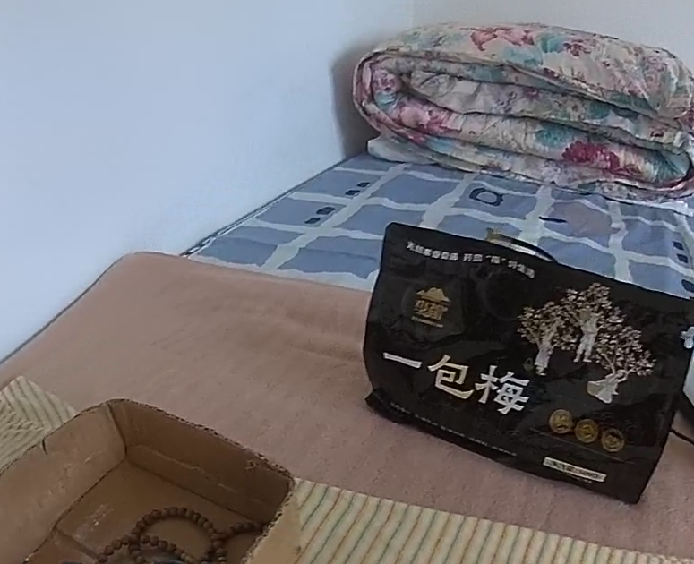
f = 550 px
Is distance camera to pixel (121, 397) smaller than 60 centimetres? yes
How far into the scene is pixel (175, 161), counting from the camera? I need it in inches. 29.7 inches
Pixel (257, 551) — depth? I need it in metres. 0.246 metres
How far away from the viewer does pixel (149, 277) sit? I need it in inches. 25.2 inches
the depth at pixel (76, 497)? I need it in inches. 13.1 inches
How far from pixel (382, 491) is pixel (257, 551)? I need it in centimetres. 13.3 centimetres
